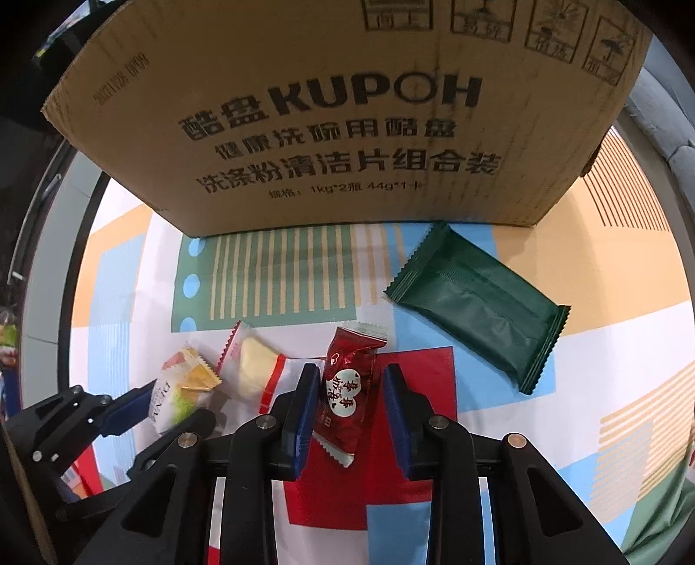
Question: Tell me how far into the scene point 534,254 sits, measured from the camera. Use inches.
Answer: 5.2 inches.

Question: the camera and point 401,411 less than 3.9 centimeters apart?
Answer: No.

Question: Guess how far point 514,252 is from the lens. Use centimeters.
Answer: 13.5 centimeters.

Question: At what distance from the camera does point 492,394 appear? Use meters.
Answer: 0.120 meters.

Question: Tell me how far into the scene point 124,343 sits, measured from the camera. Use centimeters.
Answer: 16.8 centimeters.

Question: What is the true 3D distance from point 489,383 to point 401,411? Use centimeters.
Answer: 6.6 centimeters.

